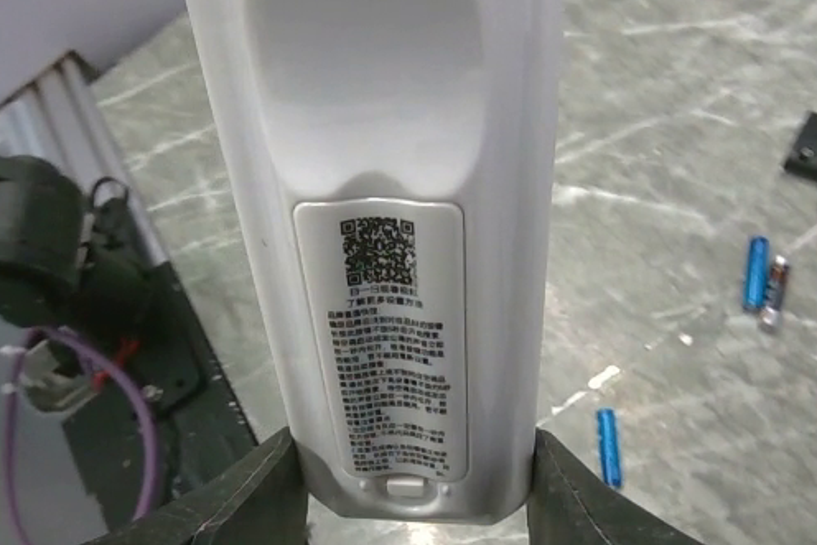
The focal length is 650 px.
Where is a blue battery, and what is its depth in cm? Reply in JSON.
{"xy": [758, 247], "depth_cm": 36.9}
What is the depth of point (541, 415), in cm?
38.4
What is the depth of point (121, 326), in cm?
46.2
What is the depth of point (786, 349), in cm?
35.6
